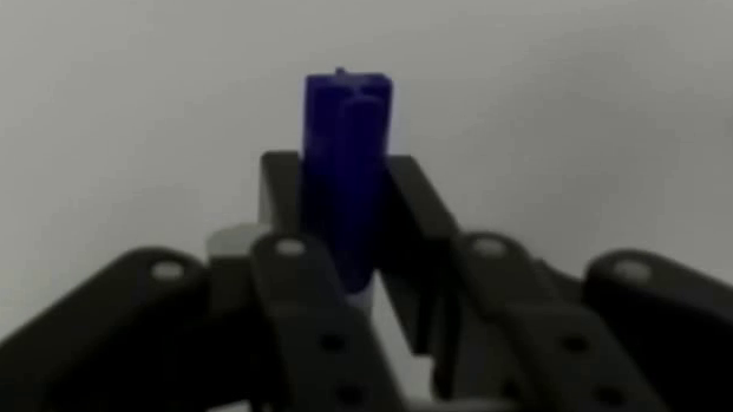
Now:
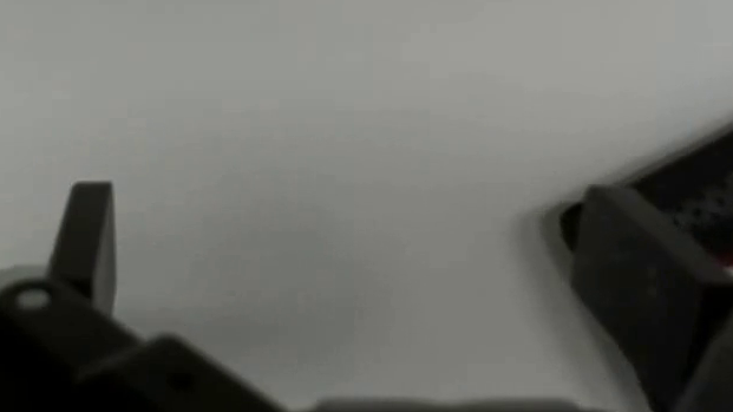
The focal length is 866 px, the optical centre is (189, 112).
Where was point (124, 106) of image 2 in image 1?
[211, 131]
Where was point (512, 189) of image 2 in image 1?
[725, 76]
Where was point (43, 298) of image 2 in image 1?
on the gripper
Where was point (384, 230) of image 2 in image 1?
[575, 178]
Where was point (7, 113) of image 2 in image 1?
[82, 182]
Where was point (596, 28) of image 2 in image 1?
out of view
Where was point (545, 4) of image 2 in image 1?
out of view
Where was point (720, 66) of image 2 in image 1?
out of view
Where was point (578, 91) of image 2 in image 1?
out of view
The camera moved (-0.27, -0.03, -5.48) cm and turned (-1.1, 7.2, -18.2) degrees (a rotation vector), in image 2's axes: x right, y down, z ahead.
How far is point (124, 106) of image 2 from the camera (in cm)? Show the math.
Match in image 1: (211, 131)
Lens distortion: small
With the camera's turn undone = (211, 131) rotated by (1.1, -7.2, 18.2) degrees = (99, 103)
Parallax in x = 99 - 124 = -25 px
Pixels from centre = 99 - 189 = -90 px
Depth = (focal length * move right - pixels from centre * move ahead) / parallax = (866 * (-0.27) - (-90) * (-5.48)) / (-25) = (-233.82 - 493.2) / (-25) = -727.02 / (-25) = 29.1 cm
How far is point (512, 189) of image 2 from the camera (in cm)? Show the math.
Match in image 1: (725, 76)
Lens distortion: small
With the camera's turn undone = (725, 76) rotated by (1.1, -7.2, 18.2) degrees = (574, 204)
Parallax in x = 574 - 512 = 62 px
Pixels from centre = 574 - 189 = 385 px
Depth = (focal length * move right - pixels from centre * move ahead) / parallax = (866 * (-0.27) - 385 * (-5.48)) / 62 = (-233.82 - (-2109.8)) / 62 = 1875.98 / 62 = 30.3 cm
